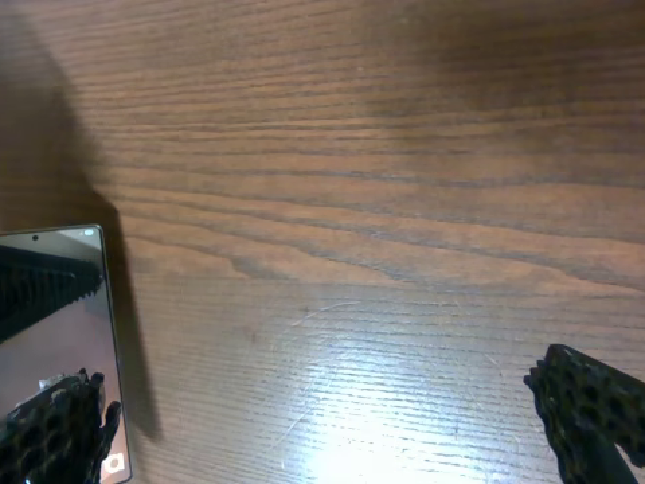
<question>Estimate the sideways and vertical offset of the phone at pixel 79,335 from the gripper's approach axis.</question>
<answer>It's 14.7 cm to the left and 10.2 cm down in the gripper's frame.</answer>
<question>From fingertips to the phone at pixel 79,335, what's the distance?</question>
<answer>Something like 23.9 cm.</answer>
